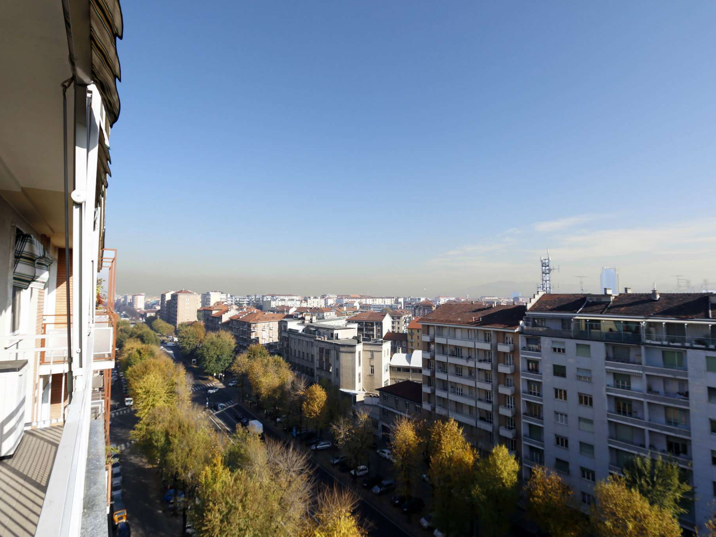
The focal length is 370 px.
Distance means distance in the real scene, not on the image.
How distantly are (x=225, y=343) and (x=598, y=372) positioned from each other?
43.9m

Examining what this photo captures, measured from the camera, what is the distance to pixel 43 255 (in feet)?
20.6

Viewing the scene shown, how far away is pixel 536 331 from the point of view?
73.0 feet

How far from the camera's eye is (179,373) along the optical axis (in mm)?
33945

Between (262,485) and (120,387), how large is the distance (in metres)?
39.1

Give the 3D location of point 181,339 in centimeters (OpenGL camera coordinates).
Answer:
(-3063, -1230, -6351)

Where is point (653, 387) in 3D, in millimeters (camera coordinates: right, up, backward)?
(14154, -5706, -17821)

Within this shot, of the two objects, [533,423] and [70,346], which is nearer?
[70,346]

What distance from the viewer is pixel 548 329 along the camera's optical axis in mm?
21917

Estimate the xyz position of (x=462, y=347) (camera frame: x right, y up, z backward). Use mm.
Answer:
(7443, -5657, -26250)

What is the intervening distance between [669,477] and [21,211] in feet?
71.0

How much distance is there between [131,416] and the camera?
34517mm

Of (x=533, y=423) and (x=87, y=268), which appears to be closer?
(x=87, y=268)

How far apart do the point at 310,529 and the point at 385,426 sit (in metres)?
19.1

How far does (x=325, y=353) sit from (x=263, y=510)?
27705 millimetres

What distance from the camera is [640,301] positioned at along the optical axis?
2037cm

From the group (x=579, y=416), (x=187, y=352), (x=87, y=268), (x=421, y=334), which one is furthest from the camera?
(x=187, y=352)

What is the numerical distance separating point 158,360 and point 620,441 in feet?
119

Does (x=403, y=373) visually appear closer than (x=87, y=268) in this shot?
No

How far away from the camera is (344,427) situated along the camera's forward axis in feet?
80.9

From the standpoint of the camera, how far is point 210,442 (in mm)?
20362

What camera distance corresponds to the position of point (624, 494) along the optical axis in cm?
1316

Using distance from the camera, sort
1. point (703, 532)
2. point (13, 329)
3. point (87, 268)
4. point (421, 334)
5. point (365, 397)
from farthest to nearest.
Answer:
1. point (365, 397)
2. point (421, 334)
3. point (703, 532)
4. point (13, 329)
5. point (87, 268)
